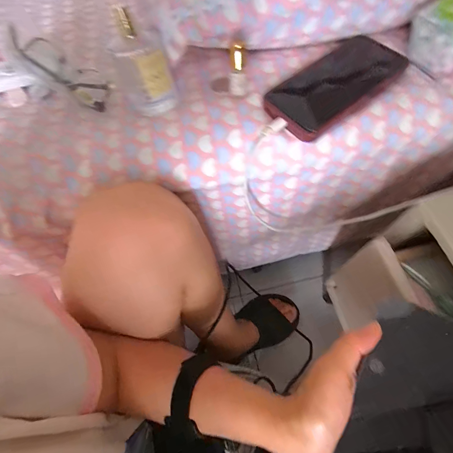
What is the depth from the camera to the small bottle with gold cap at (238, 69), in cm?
27.1
